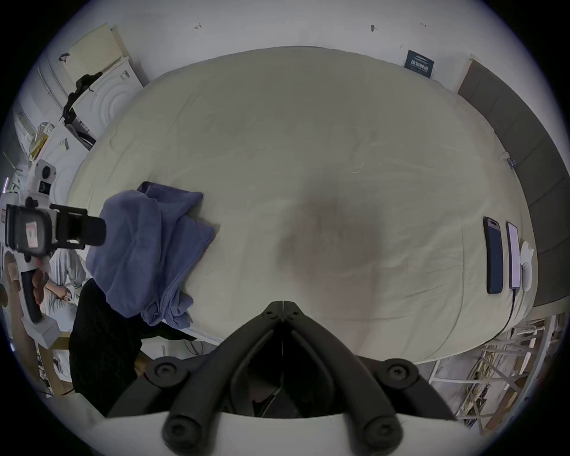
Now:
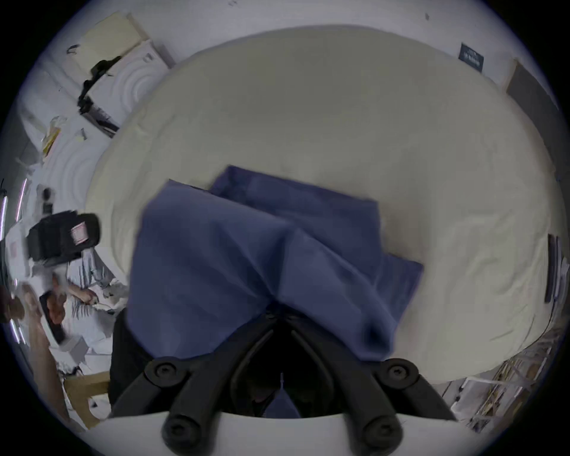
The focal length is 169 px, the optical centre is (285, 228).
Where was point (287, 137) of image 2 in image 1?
[178, 163]
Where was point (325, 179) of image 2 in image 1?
[185, 186]
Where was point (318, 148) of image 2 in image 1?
[188, 168]
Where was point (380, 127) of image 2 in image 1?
[230, 147]
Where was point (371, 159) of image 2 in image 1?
[213, 171]
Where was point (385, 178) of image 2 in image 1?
[216, 181]
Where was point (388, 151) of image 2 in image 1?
[226, 164]
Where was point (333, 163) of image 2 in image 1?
[192, 176]
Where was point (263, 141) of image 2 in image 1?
[167, 166]
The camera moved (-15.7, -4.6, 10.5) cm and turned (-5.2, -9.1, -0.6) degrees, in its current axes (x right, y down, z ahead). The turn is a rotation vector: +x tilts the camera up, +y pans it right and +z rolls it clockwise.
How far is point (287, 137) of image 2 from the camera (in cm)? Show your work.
Match in image 1: (178, 163)
Lens distortion: too large to triangulate
Depth: about 16.8 cm
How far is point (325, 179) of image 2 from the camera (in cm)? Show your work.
Match in image 1: (185, 186)
Lens distortion: too large to triangulate
Depth: about 14.6 cm
